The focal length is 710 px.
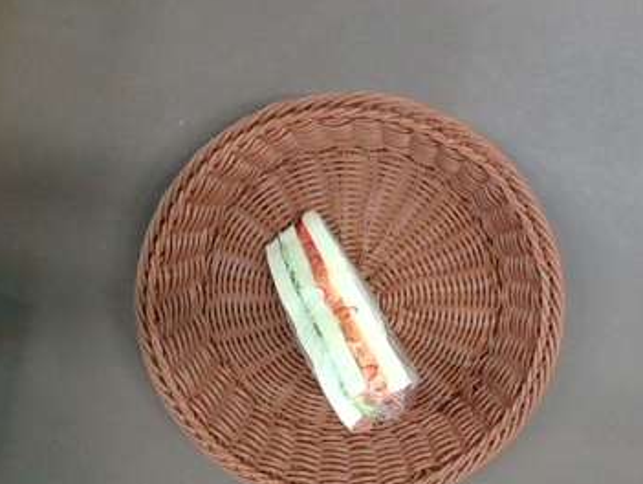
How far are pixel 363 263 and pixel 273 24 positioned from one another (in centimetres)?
18.3

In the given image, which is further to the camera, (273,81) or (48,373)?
(48,373)

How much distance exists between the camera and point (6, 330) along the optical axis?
0.563 metres

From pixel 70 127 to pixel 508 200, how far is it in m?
0.321

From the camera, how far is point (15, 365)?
0.566m

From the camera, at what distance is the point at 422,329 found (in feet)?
1.722

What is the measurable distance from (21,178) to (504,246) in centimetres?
36.0

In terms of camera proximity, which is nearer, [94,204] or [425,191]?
[425,191]

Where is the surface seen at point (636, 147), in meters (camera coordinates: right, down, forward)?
(0.234, -0.070, 0.511)

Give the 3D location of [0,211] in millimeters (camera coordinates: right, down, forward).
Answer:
(-238, -22, 550)

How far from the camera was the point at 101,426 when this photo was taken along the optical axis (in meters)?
0.569

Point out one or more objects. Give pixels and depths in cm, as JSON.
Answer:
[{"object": "round reddish-brown woven wicker basket", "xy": [231, 435], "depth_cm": 52.2}]

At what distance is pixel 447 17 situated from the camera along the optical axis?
50.7cm

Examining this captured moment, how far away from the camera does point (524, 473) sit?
0.553 meters

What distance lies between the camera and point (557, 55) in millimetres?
505

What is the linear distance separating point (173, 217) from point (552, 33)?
0.297 metres

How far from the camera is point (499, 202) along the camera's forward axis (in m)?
0.478

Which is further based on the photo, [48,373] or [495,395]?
[48,373]
